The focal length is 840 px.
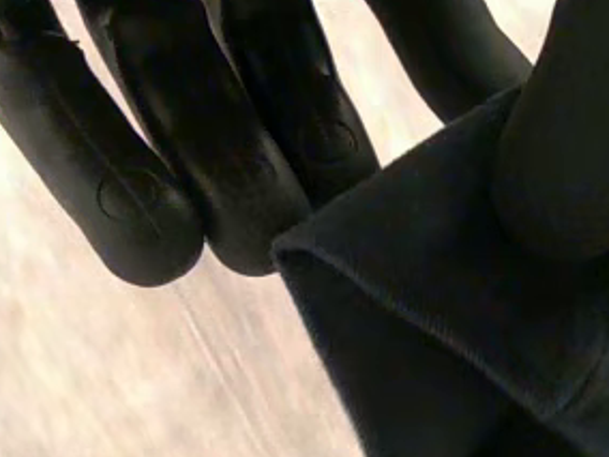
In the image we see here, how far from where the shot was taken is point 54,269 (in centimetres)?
73.1

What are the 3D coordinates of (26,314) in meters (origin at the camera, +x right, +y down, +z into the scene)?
(-0.234, 0.073, 0.720)

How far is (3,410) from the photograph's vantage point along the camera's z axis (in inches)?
27.76

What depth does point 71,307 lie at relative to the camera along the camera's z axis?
0.732 m

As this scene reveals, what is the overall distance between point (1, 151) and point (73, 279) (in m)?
0.123

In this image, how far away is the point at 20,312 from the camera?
719 millimetres

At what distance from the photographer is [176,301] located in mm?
760

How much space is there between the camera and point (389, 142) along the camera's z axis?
2.781ft

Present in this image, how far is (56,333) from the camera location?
2.383 ft

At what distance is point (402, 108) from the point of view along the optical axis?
849 mm

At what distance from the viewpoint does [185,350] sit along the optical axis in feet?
2.487

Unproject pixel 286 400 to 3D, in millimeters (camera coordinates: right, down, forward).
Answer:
(-17, 161, 783)

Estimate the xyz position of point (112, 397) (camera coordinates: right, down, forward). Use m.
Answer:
(-0.166, 0.148, 0.735)

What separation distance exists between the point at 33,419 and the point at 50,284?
115 millimetres
